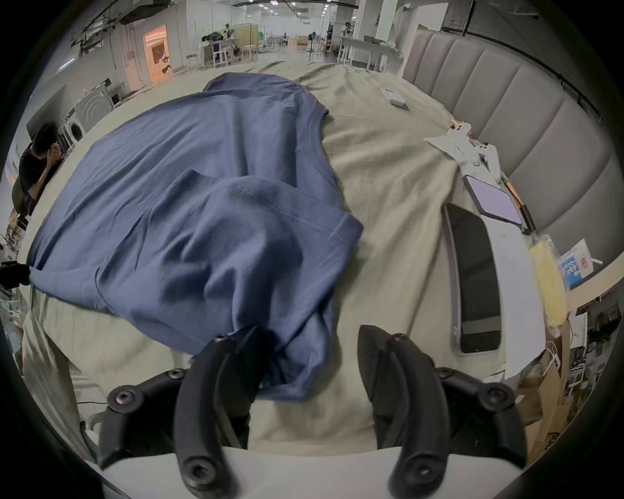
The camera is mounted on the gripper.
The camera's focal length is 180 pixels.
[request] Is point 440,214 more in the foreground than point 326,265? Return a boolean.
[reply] False
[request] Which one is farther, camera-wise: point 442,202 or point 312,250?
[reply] point 442,202
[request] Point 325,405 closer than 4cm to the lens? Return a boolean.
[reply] False
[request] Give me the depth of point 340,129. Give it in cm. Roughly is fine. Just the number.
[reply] 22
